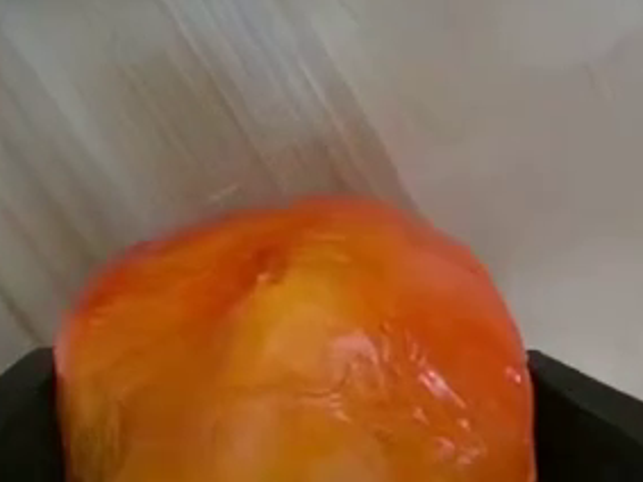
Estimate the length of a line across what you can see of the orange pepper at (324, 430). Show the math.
Actual size ≈ 5.7 cm
Endpoints: (62, 430), (532, 430)
Size in pixels = 532 - 62 = 470 px
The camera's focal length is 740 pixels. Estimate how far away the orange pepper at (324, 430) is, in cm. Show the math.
Distance = focal length × actual size / size in pixels = 740 × 5.7 / 470 = 9.0 cm
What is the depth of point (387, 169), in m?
0.123
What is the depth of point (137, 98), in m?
0.125
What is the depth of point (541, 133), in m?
0.117
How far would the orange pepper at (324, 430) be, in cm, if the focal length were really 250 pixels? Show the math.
Distance = focal length × actual size / size in pixels = 250 × 5.7 / 470 = 3.0 cm
